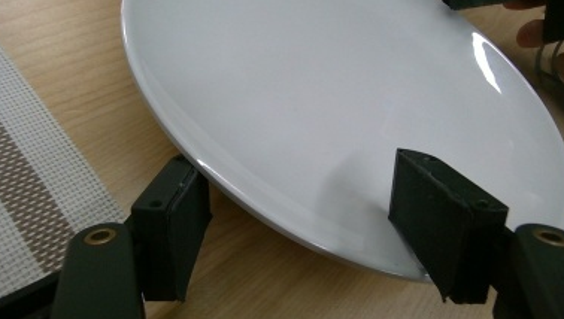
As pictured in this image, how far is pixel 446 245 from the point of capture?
72 mm

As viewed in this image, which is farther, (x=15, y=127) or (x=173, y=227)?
(x=15, y=127)

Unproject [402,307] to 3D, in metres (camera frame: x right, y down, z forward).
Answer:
(0.043, 0.053, 0.118)

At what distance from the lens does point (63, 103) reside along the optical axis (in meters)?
0.12

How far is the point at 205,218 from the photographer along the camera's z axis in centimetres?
8.8

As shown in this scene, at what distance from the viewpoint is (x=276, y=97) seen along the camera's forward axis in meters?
0.13

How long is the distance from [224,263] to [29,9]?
138 millimetres

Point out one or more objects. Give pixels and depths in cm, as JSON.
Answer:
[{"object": "top plate", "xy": [315, 87], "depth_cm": 15.2}, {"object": "plates", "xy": [282, 103], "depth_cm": 13.0}]

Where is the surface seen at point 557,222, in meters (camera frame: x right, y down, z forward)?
(0.106, 0.024, 0.127)

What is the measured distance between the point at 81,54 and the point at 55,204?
0.226 ft

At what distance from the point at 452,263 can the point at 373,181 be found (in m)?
0.05

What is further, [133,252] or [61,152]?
[61,152]

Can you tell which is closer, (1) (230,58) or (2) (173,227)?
(2) (173,227)

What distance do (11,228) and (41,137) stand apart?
0.107 feet

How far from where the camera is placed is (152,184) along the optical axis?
0.237 feet

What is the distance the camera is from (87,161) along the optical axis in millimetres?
108

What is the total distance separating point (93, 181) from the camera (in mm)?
106

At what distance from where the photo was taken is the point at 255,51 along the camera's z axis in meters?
0.14
